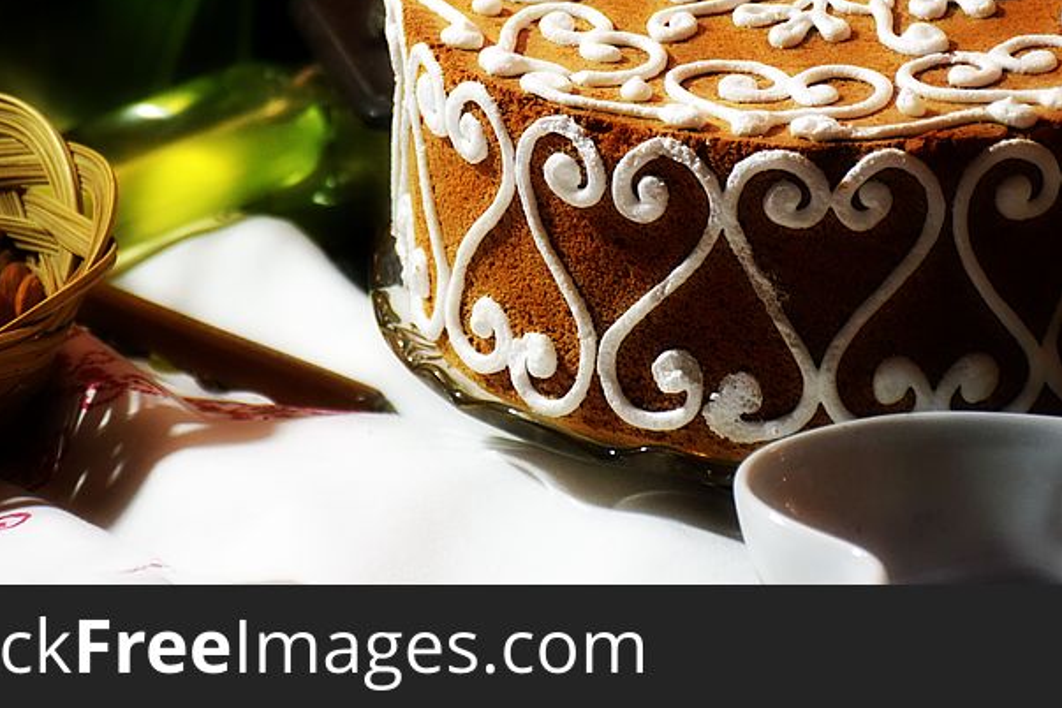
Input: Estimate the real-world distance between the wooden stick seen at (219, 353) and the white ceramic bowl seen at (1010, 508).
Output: ~27.3 centimeters
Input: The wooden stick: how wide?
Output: ~1.7 centimeters
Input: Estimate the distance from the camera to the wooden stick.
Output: ~92.3 centimeters
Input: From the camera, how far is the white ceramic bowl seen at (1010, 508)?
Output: ~76.3 centimeters
